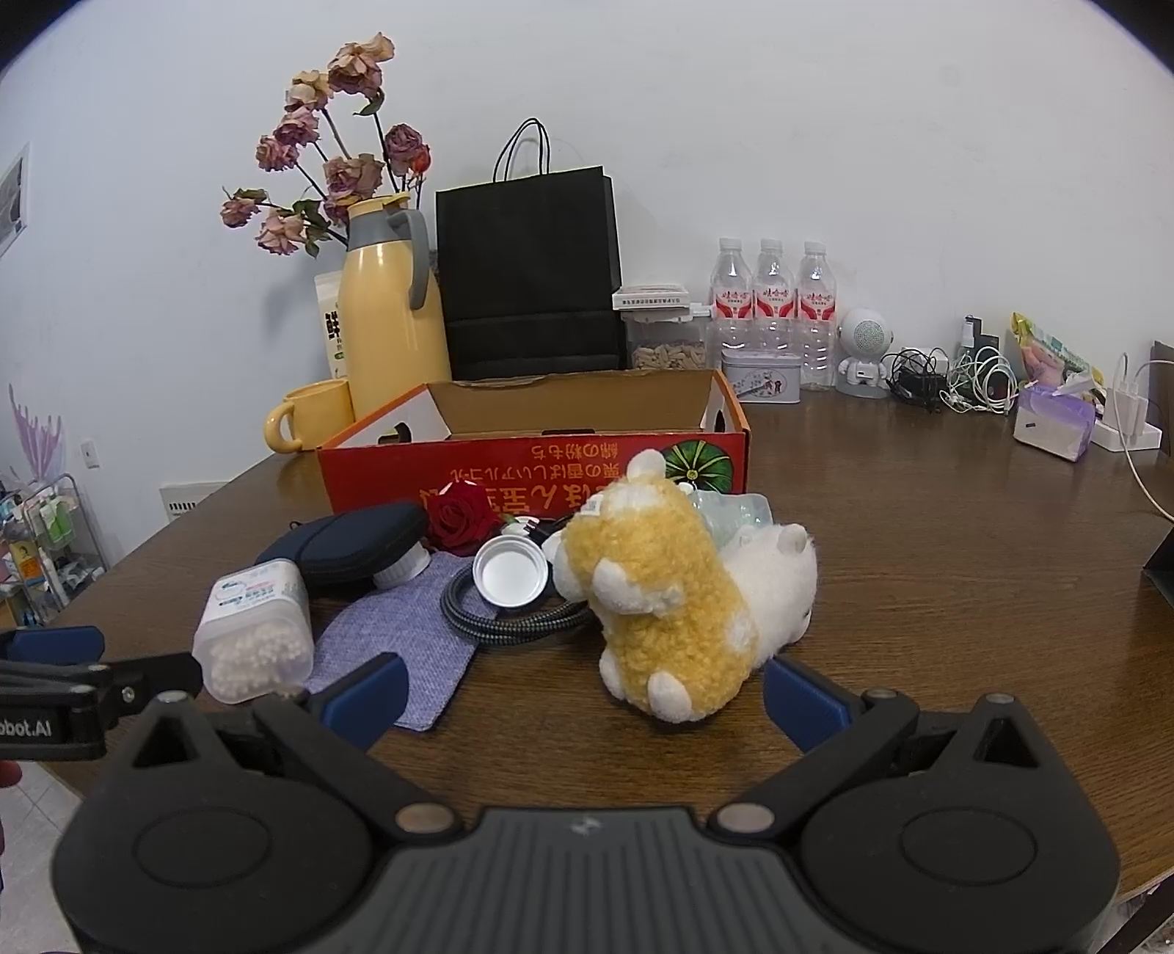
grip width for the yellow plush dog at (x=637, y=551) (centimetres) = 5.2
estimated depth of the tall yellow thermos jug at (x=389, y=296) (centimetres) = 59.7
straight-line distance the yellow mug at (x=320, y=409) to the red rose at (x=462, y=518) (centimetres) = 41.9
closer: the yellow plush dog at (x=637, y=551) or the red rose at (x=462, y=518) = yellow plush dog
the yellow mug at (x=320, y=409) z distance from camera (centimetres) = 64.9
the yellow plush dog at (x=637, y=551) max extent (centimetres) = 9.8
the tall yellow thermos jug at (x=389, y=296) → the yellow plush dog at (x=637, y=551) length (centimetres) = 56.6
